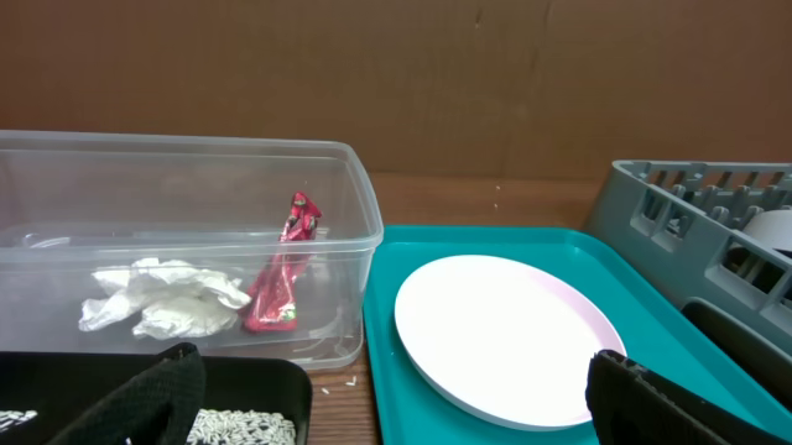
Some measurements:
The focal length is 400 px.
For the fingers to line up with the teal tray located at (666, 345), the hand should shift 244 millimeters right.
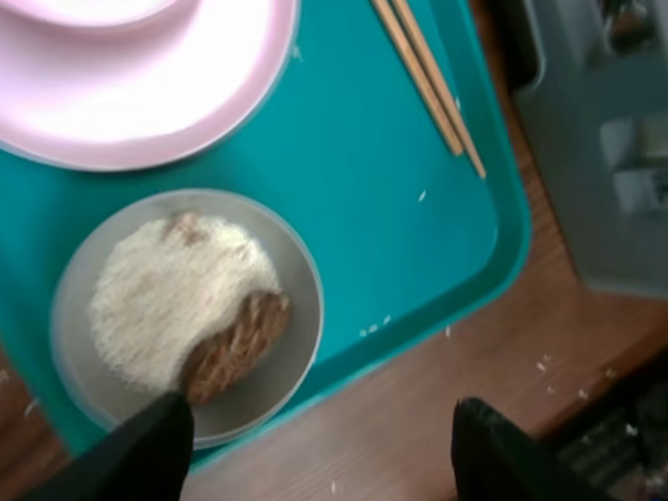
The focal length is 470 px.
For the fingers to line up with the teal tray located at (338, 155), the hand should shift 8 millimeters right.
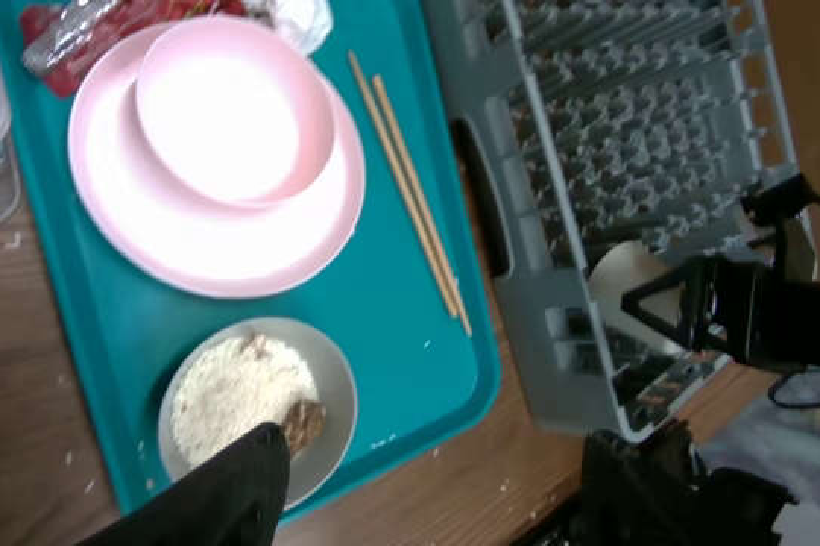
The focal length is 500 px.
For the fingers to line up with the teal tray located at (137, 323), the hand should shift 188 millimeters left.
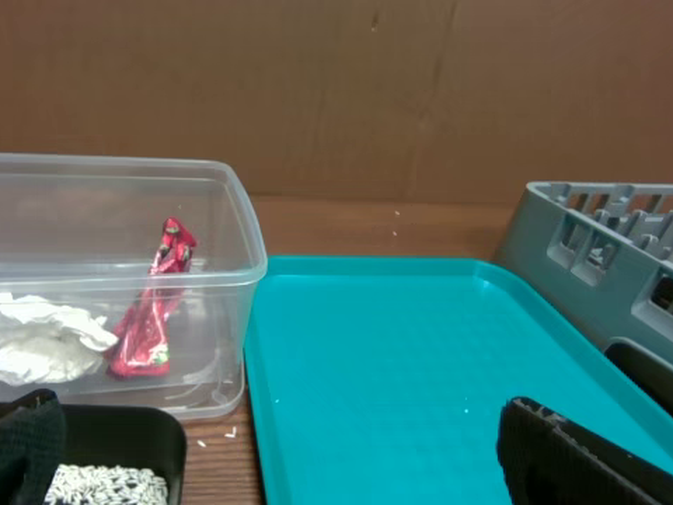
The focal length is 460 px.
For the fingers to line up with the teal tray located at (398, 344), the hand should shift 97 millimeters right.
